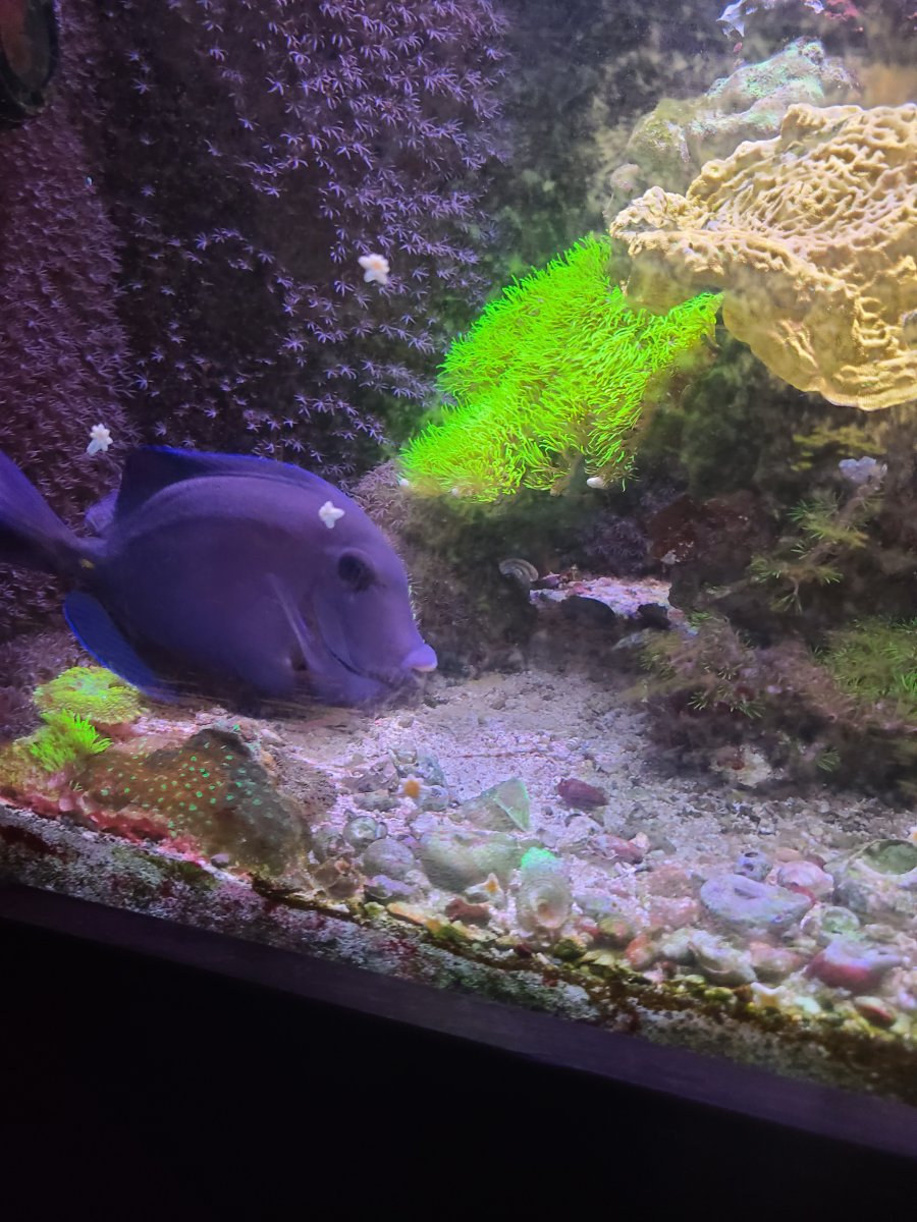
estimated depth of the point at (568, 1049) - 0.235 metres.
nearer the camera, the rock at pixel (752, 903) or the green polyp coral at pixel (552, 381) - The rock.
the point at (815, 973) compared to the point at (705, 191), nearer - The point at (815, 973).
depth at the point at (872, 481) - 0.355 metres.
